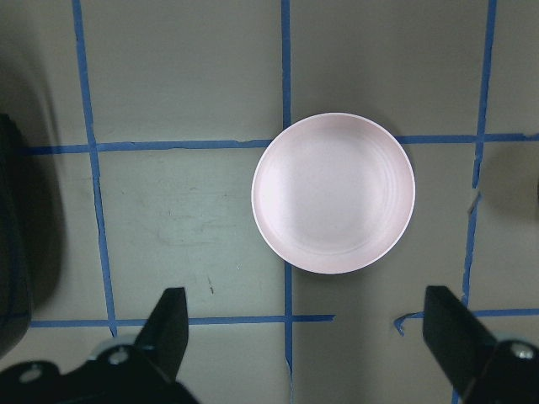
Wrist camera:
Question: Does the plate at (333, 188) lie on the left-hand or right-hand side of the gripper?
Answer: Right.

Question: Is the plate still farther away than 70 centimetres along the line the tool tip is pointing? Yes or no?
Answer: No.

